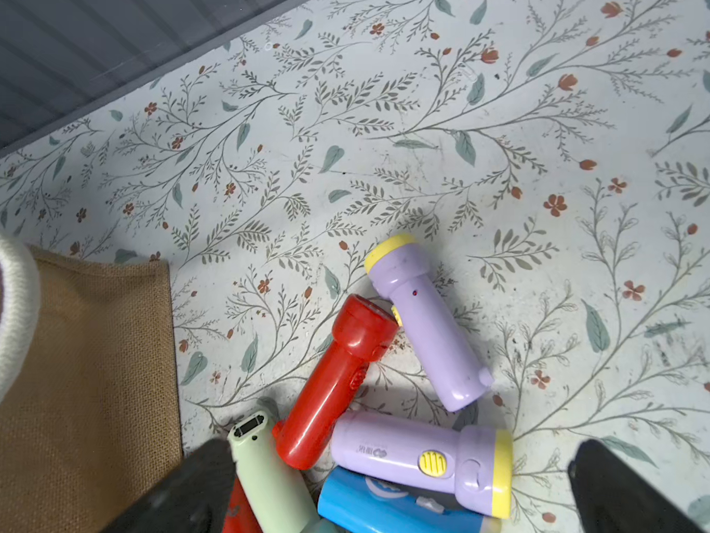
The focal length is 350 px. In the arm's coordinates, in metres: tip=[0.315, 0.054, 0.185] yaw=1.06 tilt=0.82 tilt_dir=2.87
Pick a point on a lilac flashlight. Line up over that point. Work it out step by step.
Lilac flashlight: pixel (461, 377)
Where the gripper would land: (469, 415)
Gap right in the image ≈ -0.001 m
Gap up in the image ≈ 0.025 m
Image right, in the arm's axes = (cos(yaw), sin(yaw)) = (cos(1.06), sin(1.06)) = (0.489, 0.872)
Image up, in the arm's axes = (-sin(yaw), cos(yaw)) = (-0.872, 0.489)
Move = gap right × image right + gap up × image up = -0.001 × (0.489, 0.872) + 0.025 × (-0.872, 0.489) = (-0.022, 0.011) m
Target = tip + move = (0.315, 0.054) + (-0.022, 0.011) = (0.293, 0.065) m
Length of the move = √((-0.022)² + 0.011²) = 0.025 m
Lined up already (within 0.02 m)? 0.025 ≥ 0.02, so no
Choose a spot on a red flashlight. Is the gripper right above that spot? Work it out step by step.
Red flashlight: pixel (364, 327)
Where the gripper would land: (469, 415)
Gap right in the image ≈ -0.068 m
Gap up in the image ≈ 0.056 m
Image right, in the arm's axes = (cos(yaw), sin(yaw)) = (cos(1.06), sin(1.06)) = (0.489, 0.872)
Image up, in the arm's axes = (-sin(yaw), cos(yaw)) = (-0.872, 0.489)
Move = gap right × image right + gap up × image up = -0.068 × (0.489, 0.872) + 0.056 × (-0.872, 0.489) = (-0.082, -0.032) m
Target = tip + move = (0.315, 0.054) + (-0.082, -0.032) = (0.233, 0.022) m
Length of the move = √((-0.082)² + (-0.032)²) = 0.088 m
Lined up (within 0.02 m)? 0.088 ≥ 0.02, so no
